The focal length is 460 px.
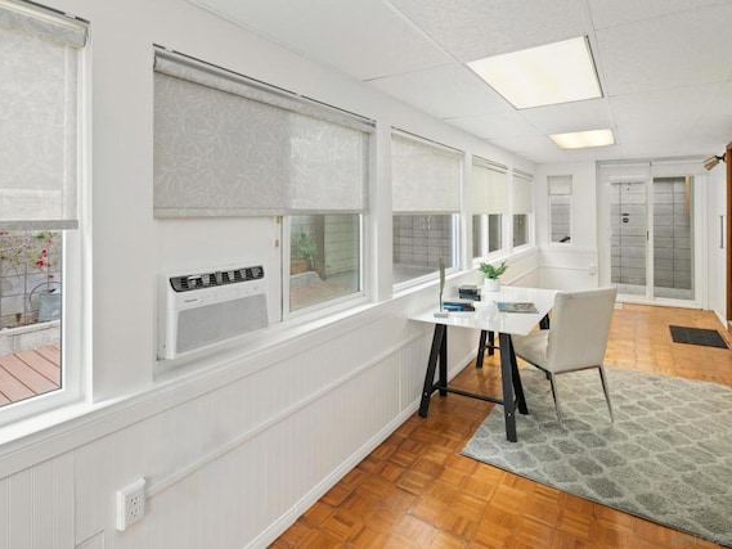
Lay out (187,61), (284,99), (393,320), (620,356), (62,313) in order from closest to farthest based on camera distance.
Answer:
(62,313) → (187,61) → (284,99) → (393,320) → (620,356)

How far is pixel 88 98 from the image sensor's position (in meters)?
1.36

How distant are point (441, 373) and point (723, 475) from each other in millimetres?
1743

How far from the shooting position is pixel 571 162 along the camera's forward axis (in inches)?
266

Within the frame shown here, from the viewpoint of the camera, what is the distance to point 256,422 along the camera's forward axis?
76.9 inches

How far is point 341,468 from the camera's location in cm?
253

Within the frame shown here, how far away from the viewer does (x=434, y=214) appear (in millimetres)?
3730

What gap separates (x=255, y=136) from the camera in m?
1.97

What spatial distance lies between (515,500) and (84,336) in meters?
2.12

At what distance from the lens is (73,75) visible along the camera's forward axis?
4.43 ft

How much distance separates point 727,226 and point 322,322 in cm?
526

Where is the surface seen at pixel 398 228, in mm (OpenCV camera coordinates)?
(233, -336, 3319)

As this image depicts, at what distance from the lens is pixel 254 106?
1962 millimetres

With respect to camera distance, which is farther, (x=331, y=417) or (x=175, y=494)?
(x=331, y=417)

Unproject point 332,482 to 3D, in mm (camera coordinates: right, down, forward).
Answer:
(-180, 1122, 2453)

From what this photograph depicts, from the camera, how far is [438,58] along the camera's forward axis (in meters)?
2.31

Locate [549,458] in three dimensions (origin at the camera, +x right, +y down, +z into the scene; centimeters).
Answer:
(109, 109, 272)

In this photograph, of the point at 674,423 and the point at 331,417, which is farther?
the point at 674,423

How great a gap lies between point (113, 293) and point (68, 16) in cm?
82

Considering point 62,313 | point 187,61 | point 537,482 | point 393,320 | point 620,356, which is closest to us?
point 62,313

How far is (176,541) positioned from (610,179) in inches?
286

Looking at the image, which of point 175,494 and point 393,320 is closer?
point 175,494

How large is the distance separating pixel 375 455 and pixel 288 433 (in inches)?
32.9
